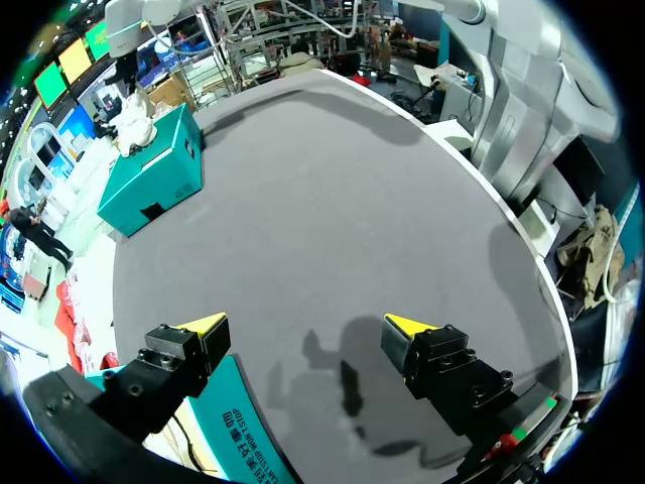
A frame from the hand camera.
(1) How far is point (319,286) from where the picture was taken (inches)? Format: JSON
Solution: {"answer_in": 13.0}
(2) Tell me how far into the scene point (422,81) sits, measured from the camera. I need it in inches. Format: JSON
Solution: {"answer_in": 60.8}
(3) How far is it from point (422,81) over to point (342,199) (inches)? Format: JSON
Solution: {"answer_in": 87.6}
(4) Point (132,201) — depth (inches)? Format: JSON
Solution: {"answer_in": 15.1}
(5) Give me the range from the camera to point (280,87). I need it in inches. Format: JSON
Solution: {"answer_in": 29.1}
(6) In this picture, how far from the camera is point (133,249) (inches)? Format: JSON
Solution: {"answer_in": 17.0}
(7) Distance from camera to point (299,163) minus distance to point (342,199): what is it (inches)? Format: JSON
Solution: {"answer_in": 2.5}
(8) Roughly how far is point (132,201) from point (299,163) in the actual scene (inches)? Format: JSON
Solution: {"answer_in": 17.2}
